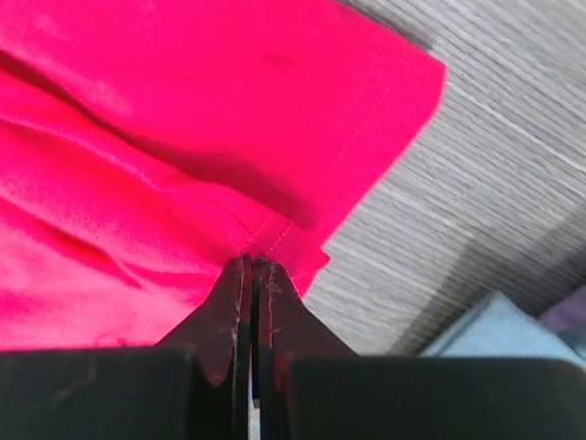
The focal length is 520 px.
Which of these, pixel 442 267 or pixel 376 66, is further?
pixel 442 267

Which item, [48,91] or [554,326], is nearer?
[48,91]

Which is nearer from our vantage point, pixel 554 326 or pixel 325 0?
pixel 325 0

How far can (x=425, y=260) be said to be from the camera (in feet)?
0.656

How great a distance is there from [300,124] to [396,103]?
0.028 metres

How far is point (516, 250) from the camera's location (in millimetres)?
200

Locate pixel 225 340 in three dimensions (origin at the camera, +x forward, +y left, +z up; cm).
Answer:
(8.7, 1.1, -2.0)

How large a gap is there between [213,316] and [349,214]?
9.5cm

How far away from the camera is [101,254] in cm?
16.4

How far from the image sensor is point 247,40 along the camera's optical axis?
0.140 m

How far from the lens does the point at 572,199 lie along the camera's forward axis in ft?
0.620

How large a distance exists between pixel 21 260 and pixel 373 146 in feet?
0.385

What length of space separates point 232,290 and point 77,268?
74mm

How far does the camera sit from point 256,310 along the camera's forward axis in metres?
0.105

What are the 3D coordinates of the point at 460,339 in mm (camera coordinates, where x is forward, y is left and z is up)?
(196, -61, -44)

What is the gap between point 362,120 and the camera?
5.98 inches

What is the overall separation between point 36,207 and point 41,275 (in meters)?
0.033

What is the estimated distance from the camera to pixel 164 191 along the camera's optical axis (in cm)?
15.4

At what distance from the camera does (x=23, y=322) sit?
186mm

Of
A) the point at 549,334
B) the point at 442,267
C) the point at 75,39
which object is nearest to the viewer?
the point at 75,39

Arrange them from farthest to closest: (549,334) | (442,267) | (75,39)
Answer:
(442,267)
(549,334)
(75,39)

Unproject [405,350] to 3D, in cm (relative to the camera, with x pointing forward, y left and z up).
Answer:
(22.8, -4.8, -5.6)
